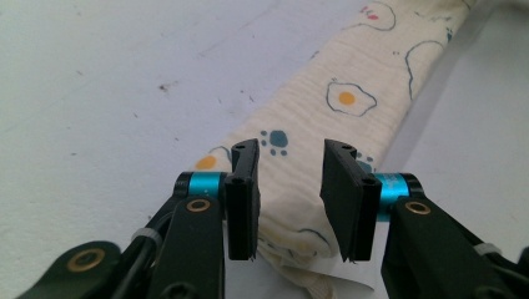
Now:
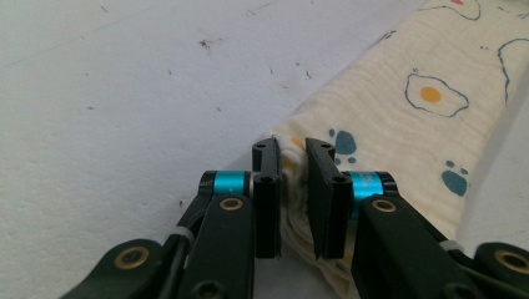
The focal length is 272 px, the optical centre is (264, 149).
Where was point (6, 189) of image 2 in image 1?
[13, 226]
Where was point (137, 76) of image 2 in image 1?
[109, 123]
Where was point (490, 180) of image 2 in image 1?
[413, 162]
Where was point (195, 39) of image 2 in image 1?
[155, 85]
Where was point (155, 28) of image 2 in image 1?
[121, 81]
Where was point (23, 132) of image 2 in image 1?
[22, 181]
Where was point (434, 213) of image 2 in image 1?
hidden
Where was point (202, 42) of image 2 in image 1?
[161, 87]
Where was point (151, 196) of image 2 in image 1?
[126, 215]
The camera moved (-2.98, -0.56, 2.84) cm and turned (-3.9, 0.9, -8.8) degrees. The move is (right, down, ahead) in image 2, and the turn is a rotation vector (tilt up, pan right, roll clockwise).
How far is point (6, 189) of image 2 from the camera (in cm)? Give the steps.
Match in image 1: (13, 226)
Lens distortion: small
Without the rotation = (13, 226) rotated by (3.9, -0.9, 8.8) degrees = (1, 168)
Disparity in y = 168 - 189 = -21 px
Pixels from centre = 168 - 149 = 19 px
Depth = (focal length × move down - pixels from centre × move ahead) / disparity = (272 × (-0.56) - 19 × 2.84) / (-21) = (-152.32 - 53.96) / (-21) = -206.28 / (-21) = 9.8 cm
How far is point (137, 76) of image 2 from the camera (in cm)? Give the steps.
Match in image 1: (109, 123)
Lens distortion: small
Without the rotation = (109, 123) rotated by (3.9, -0.9, 8.8) degrees = (109, 80)
Disparity in x = 109 - 137 = -28 px
Pixels from centre = 109 - 264 = -155 px
Depth = (focal length × move right - pixels from centre × move ahead) / disparity = (272 × (-2.98) - (-155) × 2.84) / (-28) = (-810.56 - (-440.2)) / (-28) = -370.36 / (-28) = 13.2 cm
